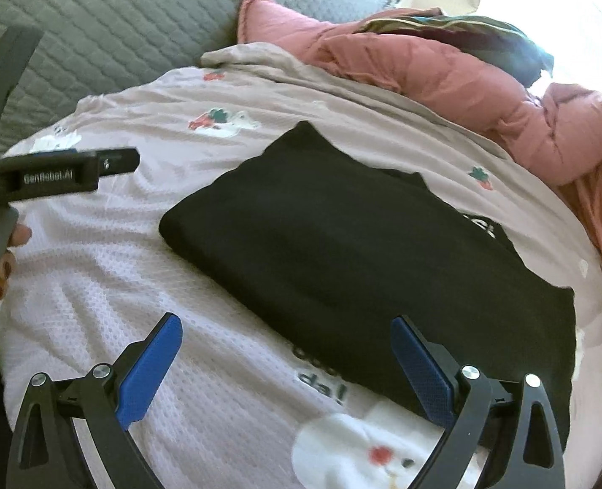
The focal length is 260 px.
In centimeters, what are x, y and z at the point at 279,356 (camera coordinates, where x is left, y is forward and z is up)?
(1.2, 13.7, -6.4)

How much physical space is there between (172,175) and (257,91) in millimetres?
295

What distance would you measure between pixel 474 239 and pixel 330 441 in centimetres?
23.9

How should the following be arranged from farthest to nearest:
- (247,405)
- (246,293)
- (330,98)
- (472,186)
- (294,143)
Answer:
1. (330,98)
2. (472,186)
3. (294,143)
4. (246,293)
5. (247,405)

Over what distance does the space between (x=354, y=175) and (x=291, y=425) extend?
223 mm

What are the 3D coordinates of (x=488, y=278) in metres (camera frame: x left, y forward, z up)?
(-0.180, 0.199, -0.032)

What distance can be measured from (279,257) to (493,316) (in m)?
0.183

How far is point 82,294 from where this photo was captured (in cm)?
13.1

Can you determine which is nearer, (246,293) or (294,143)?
(246,293)

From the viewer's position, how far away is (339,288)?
6.12 inches

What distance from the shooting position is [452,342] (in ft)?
0.468

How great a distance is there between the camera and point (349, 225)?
0.194 m

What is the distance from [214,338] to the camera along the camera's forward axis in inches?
5.30

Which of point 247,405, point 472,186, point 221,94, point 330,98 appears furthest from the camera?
point 330,98

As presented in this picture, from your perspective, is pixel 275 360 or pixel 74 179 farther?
pixel 275 360

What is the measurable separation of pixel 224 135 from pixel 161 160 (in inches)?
3.76

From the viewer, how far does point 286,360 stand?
137mm

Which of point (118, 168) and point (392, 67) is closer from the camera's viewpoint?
point (118, 168)

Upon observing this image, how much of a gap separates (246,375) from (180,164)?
0.741 ft

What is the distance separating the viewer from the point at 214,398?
0.115 m

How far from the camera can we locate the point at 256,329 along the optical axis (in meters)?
0.148

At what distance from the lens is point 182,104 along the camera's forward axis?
35.3cm

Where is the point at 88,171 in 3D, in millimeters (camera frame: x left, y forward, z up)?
(100, 89, 35)
